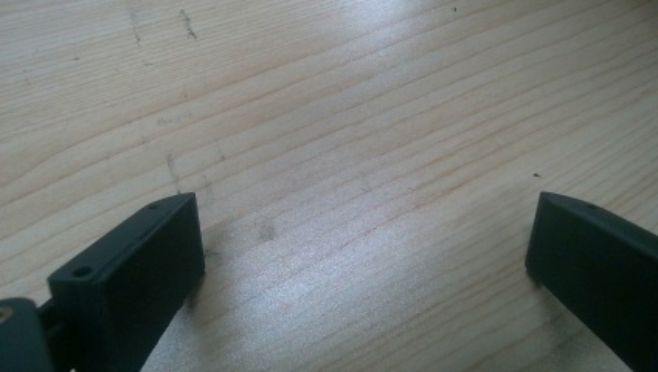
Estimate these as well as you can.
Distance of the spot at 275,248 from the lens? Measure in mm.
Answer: 102 mm.
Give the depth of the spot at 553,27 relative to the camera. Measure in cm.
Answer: 14.2 cm.
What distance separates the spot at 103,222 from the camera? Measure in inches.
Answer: 4.1 in.
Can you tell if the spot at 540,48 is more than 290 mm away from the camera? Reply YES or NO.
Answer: NO.
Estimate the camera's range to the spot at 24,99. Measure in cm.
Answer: 12.6 cm.
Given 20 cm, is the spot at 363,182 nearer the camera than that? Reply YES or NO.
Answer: YES.
